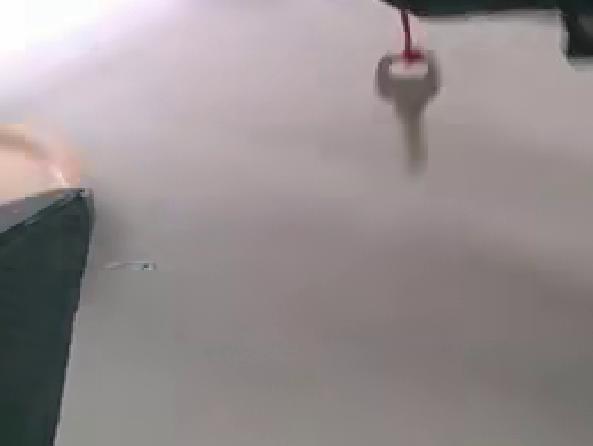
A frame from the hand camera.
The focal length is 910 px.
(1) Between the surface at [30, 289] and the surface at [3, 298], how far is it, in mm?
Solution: 6 millimetres.
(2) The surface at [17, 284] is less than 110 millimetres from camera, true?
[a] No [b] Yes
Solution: [b] Yes
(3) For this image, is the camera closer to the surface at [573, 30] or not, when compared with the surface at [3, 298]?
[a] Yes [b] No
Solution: [b] No
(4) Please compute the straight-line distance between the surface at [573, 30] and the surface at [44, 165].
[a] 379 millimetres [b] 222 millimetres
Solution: [b] 222 millimetres
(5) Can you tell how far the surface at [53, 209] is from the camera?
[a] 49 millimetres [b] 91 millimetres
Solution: [b] 91 millimetres
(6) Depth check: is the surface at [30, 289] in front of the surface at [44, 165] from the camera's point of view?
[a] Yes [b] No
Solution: [a] Yes
